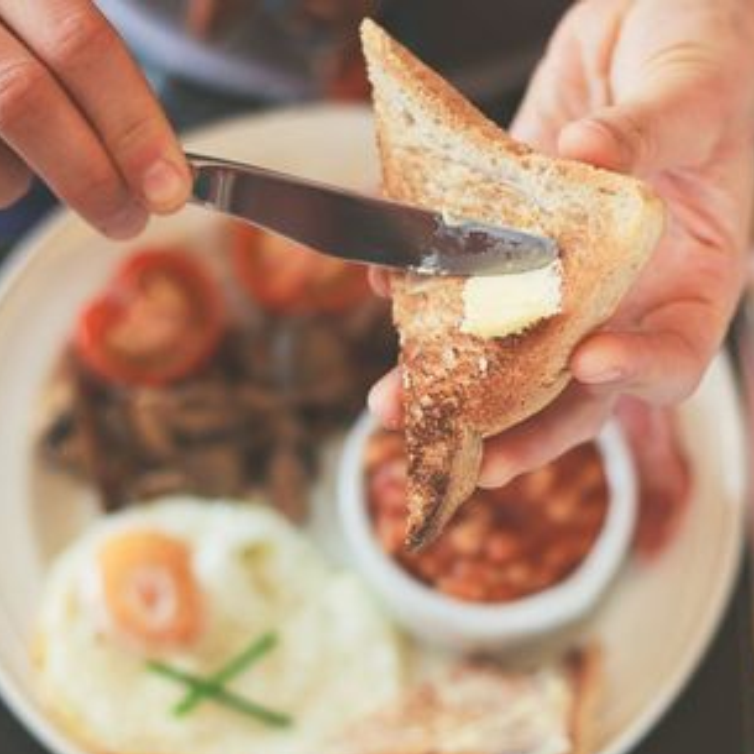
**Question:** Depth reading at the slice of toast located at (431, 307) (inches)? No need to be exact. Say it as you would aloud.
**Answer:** twenty-two inches

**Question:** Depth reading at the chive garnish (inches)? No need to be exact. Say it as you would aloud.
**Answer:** twenty-six inches

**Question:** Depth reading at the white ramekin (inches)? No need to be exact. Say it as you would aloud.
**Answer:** twenty-six inches

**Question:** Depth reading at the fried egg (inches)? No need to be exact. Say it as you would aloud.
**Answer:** twenty-six inches

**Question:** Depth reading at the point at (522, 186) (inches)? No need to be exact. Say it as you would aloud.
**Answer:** twenty-two inches

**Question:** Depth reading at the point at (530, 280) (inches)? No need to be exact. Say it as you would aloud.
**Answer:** twenty-two inches

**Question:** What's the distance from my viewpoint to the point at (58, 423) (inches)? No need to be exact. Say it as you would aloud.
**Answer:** twenty-seven inches

